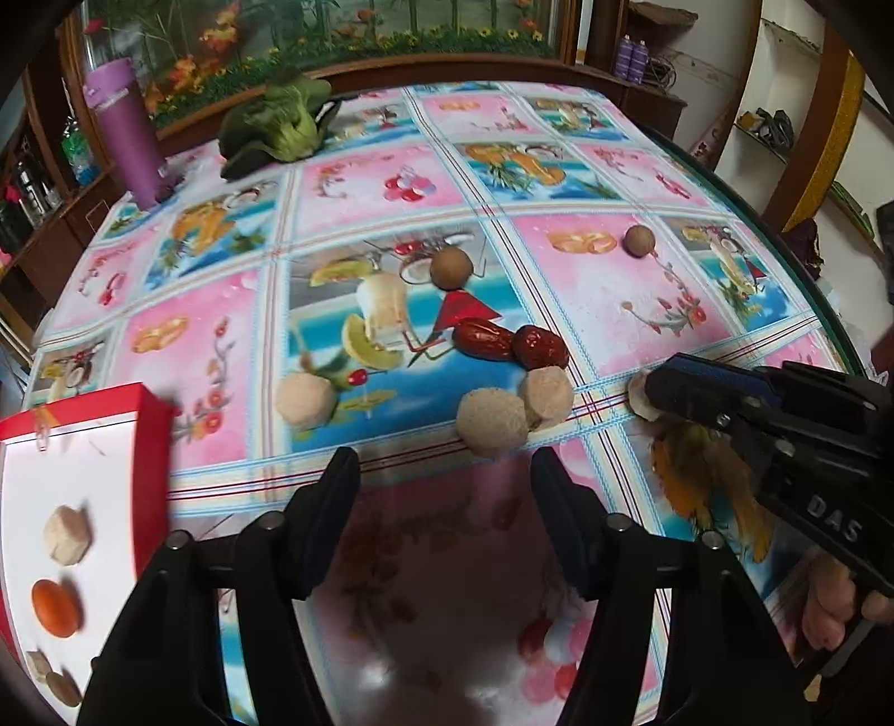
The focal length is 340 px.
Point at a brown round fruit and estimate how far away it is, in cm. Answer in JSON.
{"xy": [451, 266], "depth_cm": 16.0}
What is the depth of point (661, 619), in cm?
8.8
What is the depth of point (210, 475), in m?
0.121
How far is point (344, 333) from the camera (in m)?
0.160
